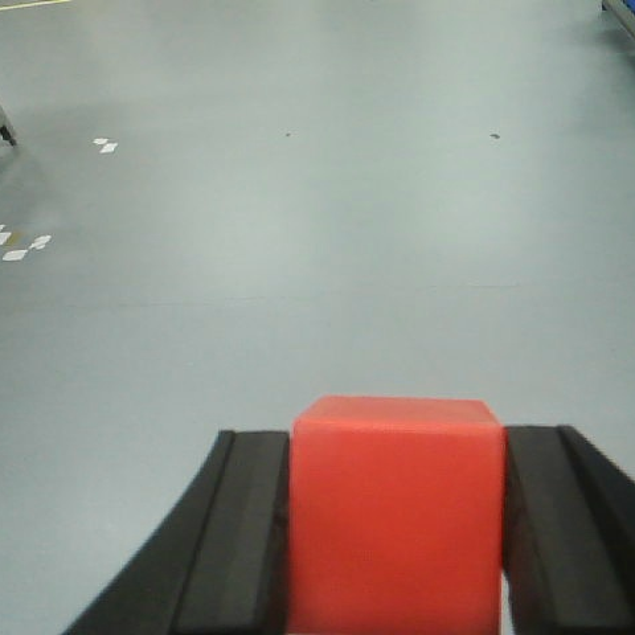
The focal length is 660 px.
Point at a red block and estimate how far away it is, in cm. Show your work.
Pixel: (396, 499)
Opposite edges: (290, 515), (501, 518)
Size in the image = √((501 - 290)² + (518 - 515)²) = 211 px
Physical size ≈ 3.4 cm
Distance = focal length × physical size / size in the image = 660 × 3.4 / 211 = 10.6 cm
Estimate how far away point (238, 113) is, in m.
2.394
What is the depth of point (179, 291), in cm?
170.8
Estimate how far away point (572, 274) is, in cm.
152.1
